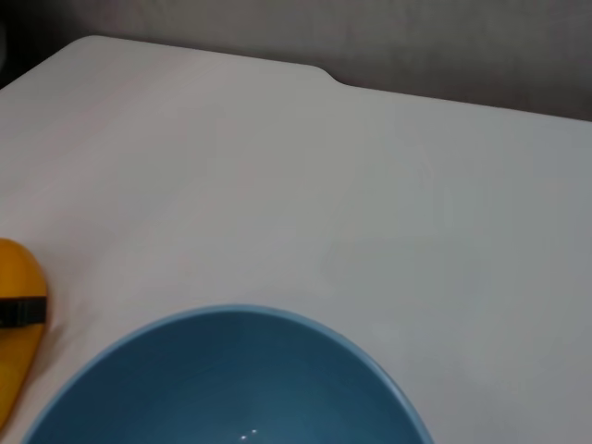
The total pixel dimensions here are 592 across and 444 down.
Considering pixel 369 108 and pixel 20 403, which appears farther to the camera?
pixel 369 108

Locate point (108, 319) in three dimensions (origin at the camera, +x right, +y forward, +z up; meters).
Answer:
(-0.134, 0.391, -0.067)

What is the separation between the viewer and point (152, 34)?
29.67 inches

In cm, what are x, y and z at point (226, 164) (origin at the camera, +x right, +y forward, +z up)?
(-6.9, 50.6, 5.3)

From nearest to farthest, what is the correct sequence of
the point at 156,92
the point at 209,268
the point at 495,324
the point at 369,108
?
the point at 495,324, the point at 209,268, the point at 369,108, the point at 156,92

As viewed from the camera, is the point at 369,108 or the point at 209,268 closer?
the point at 209,268

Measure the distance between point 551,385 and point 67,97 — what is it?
2.004ft

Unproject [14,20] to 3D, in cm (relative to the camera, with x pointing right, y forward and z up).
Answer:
(-47.6, 93.3, 33.5)

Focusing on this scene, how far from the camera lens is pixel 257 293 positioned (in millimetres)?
380

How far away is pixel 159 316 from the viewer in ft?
1.257

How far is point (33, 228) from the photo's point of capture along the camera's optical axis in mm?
490

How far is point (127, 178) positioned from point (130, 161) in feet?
0.087

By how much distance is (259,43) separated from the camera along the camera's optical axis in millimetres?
646

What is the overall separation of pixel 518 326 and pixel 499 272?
0.137 feet

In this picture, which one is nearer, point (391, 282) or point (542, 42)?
point (391, 282)

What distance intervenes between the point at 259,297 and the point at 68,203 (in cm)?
23.4

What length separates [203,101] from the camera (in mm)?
605

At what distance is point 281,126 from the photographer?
21.08 inches

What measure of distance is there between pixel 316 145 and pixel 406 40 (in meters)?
0.137

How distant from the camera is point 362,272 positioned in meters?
0.376

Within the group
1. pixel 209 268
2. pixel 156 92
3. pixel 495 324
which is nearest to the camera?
pixel 495 324

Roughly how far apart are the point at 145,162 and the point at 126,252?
12.6 cm

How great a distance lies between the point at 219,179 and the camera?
1.604ft
